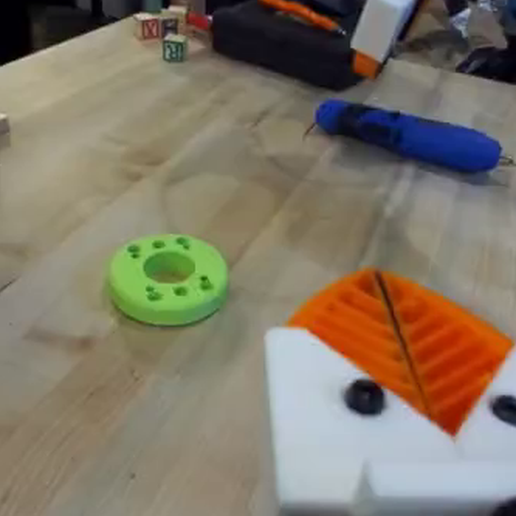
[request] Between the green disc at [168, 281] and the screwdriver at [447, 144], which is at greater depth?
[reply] The screwdriver.
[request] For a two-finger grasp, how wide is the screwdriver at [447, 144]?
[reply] ~4.3 centimetres.
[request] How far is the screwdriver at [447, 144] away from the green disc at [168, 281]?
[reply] ~35.9 centimetres.
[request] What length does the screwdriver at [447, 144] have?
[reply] ~23.5 centimetres.
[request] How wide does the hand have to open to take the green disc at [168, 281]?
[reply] ~8.4 centimetres.
